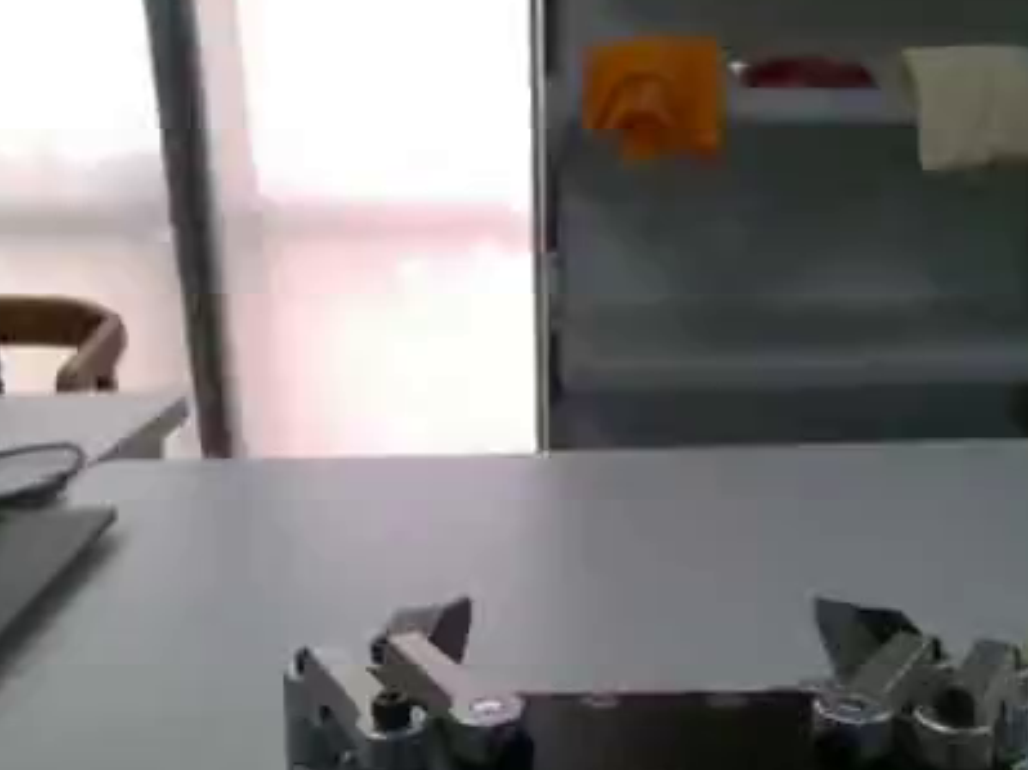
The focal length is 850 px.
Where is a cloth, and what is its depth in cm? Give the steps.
Location: (985, 86)
Endpoints: (980, 47), (980, 166)
Apparent span = 166 - 47 = 119 px
Real span ~ 15.5 cm
Distance from the camera = focal length * real span / apparent span = 850 * 15.5 / 119 = 110.7 cm
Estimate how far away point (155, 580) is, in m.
0.448
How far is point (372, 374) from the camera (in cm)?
177.9
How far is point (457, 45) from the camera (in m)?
1.600
